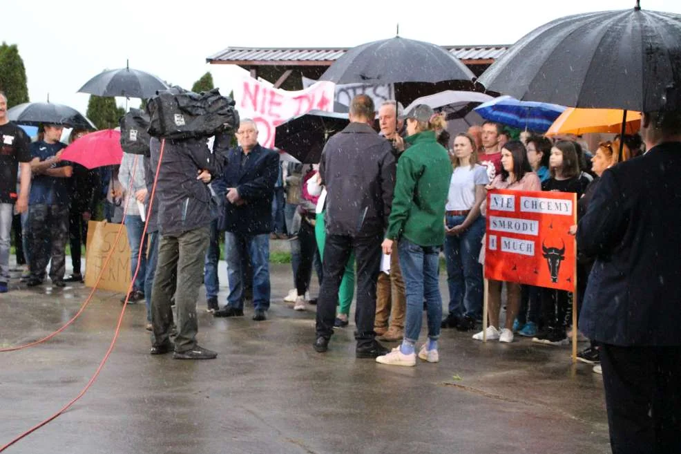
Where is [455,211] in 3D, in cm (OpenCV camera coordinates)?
(114, -15, 957)

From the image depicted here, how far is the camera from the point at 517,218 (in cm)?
862

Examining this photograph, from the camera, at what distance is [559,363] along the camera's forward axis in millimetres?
7934

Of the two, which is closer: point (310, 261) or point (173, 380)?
point (173, 380)

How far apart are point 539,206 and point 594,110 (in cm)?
96

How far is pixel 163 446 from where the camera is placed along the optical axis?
16.8 feet

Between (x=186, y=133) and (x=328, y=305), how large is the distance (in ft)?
6.03

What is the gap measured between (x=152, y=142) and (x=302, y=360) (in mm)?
2107

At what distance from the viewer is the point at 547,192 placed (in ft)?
27.2

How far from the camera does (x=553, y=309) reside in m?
8.87

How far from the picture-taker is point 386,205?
7.82m

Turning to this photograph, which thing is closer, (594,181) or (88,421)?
(88,421)

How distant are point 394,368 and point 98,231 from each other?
547 centimetres

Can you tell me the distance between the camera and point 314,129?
34.5 feet

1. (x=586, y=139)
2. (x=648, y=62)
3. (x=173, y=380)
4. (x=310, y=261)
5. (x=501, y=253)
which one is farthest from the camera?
(x=586, y=139)

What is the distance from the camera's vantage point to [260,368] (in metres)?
7.29

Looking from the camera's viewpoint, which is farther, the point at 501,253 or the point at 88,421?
the point at 501,253

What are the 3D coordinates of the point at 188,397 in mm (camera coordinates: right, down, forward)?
(-983, 1101, 6258)

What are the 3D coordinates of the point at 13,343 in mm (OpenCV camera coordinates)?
(-2746, 974, 8141)

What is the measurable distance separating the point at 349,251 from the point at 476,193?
6.42ft

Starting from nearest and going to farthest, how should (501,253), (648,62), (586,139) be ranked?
(648,62)
(501,253)
(586,139)

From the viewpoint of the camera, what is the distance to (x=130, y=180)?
10.4 m

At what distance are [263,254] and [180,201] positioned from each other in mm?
2566
